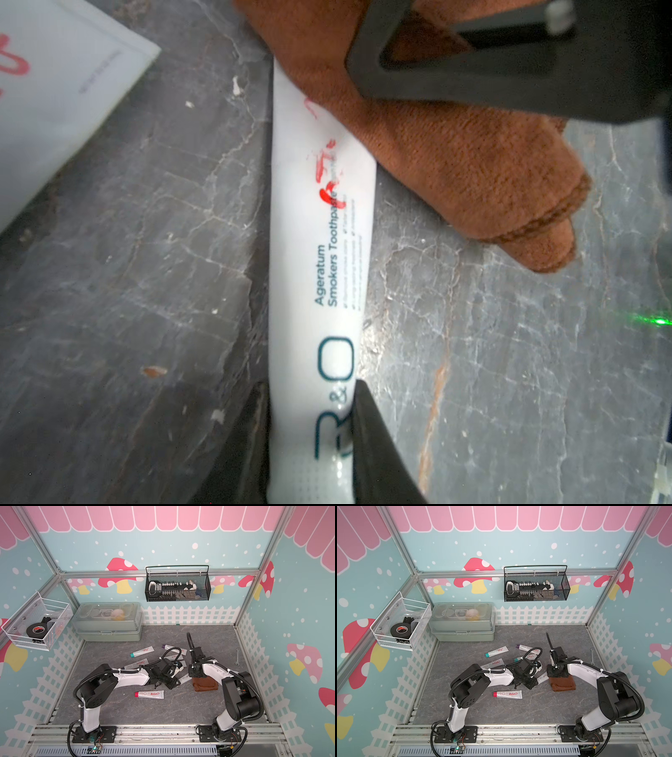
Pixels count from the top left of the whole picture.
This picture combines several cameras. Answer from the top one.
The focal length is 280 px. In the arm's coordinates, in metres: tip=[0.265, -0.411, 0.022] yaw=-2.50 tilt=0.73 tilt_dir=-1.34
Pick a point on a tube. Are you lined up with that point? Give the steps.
Tube: at (321, 262)
Going straight down, the gripper lands at: (308, 405)
Gap right in the picture ≈ 0.003 m
Gap up in the picture ≈ 0.045 m
Picture right, in the arm's axes = (cos(yaw), sin(yaw)) = (cos(-2.50), sin(-2.50)) = (-0.801, -0.598)
Picture up, in the arm's axes = (-sin(yaw), cos(yaw)) = (0.598, -0.801)
Move = gap right × picture right + gap up × picture up = 0.003 × (-0.801, -0.598) + 0.045 × (0.598, -0.801) = (0.025, -0.038) m
Target = tip + move = (0.265, -0.411) + (0.025, -0.038) = (0.290, -0.449) m
Distance to move = √(0.025² + (-0.038)²) = 0.045 m
Lined up (within 0.02 m)? 0.045 ≥ 0.02, so no
